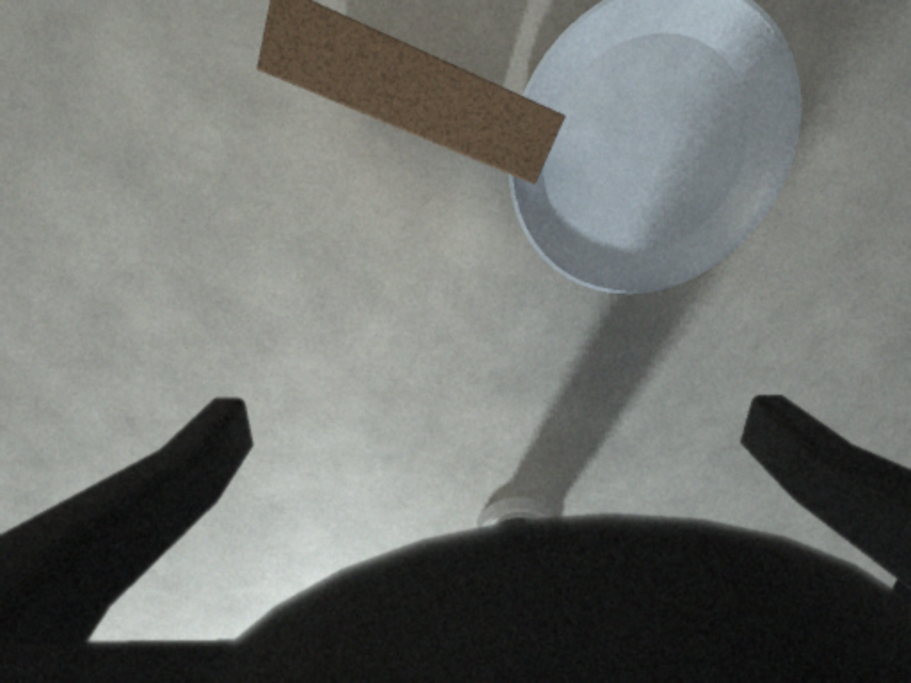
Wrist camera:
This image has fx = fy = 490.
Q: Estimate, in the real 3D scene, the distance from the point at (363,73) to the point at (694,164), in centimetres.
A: 31.8
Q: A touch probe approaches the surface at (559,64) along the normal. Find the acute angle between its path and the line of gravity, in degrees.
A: 30
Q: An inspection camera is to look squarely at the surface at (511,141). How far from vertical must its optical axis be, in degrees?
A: 0
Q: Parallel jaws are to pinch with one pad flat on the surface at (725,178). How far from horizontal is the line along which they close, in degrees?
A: 89
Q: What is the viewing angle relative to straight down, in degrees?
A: 26
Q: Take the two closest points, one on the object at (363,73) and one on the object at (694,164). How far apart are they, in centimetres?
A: 1.2
